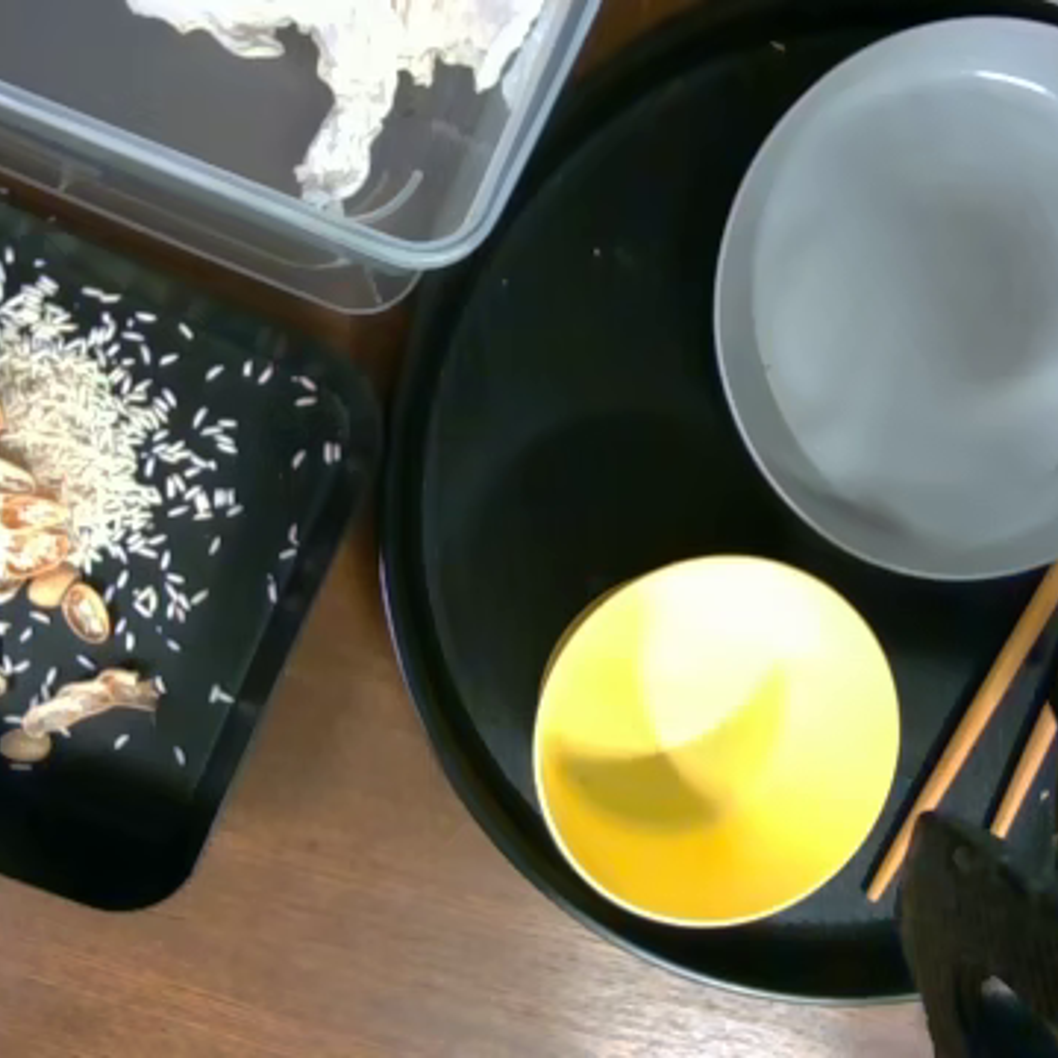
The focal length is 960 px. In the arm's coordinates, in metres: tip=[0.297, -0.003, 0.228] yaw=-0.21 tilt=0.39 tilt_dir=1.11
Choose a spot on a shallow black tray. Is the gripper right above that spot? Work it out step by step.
Shallow black tray: at (86, 824)
Going straight down, the gripper lands at: (375, 577)
Error right in the picture: about -0.098 m
Error up in the picture: about -0.086 m
Picture right, in the arm's axes = (cos(yaw), sin(yaw)) = (cos(-0.21), sin(-0.21)) = (0.978, -0.208)
Picture up, in the arm's axes = (-sin(yaw), cos(yaw)) = (0.208, 0.978)
Move = error right * picture right + error up * picture up = -0.098 * (0.978, -0.208) + (-0.086) * (0.208, 0.978) = (-0.114, -0.064) m
Goal = tip + move = (0.297, -0.003) + (-0.114, -0.064) = (0.183, -0.067) m
Distance to move = sqrt((-0.114)^2 + (-0.064)^2) = 0.131 m
Lined up (within 0.02 m)? 0.131 >= 0.02, so no
